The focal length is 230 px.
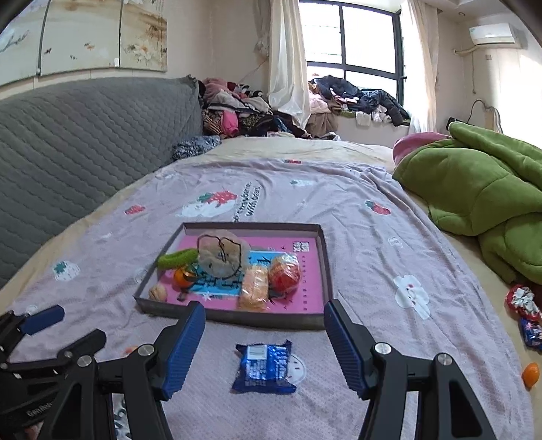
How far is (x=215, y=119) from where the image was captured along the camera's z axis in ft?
5.620

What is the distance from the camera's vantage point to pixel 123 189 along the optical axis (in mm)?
809

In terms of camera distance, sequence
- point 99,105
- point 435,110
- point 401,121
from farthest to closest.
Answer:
point 401,121 → point 435,110 → point 99,105

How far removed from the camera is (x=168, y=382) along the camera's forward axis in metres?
0.058

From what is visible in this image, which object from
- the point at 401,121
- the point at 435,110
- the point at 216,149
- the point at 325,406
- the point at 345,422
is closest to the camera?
the point at 345,422

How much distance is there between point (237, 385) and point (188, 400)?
63 mm

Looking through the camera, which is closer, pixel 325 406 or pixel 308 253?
pixel 325 406

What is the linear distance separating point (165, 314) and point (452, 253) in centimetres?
59.2

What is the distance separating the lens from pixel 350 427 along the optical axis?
0.147 metres

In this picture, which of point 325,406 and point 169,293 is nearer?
point 325,406

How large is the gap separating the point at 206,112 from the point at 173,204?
1437 millimetres

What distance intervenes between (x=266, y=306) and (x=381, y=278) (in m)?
0.208

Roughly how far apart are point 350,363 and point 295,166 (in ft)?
2.741

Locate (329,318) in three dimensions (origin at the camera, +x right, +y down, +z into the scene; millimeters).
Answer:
(30, 49, 103)

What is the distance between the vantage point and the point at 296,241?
45.5 centimetres

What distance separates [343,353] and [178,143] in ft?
4.947

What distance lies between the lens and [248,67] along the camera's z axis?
7.359 ft

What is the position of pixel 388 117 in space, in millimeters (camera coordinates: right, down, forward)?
(1441, -1309, 2331)

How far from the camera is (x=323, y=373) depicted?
8.47 inches

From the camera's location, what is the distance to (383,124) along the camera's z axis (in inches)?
94.86

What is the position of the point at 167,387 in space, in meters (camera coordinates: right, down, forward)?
(-0.036, 0.057, 0.056)

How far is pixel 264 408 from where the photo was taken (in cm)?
17.6
